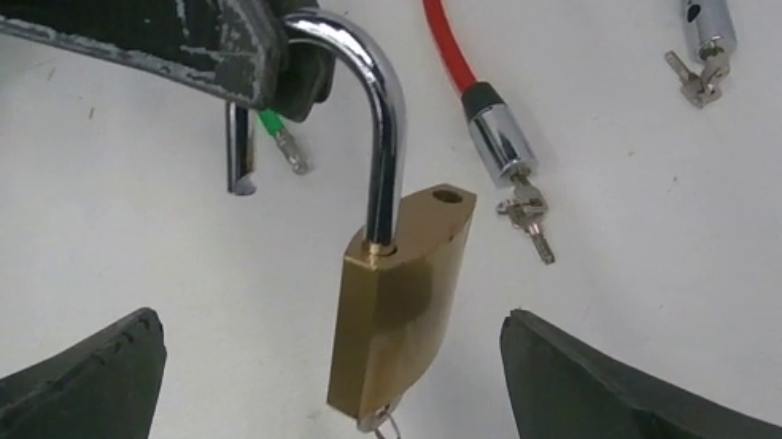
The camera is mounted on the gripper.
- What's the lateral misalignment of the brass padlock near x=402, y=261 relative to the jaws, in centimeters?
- right 1.4 centimeters
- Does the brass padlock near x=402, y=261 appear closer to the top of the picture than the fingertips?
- yep
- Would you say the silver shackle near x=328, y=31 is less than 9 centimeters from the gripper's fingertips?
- yep
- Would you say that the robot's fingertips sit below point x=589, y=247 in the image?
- yep
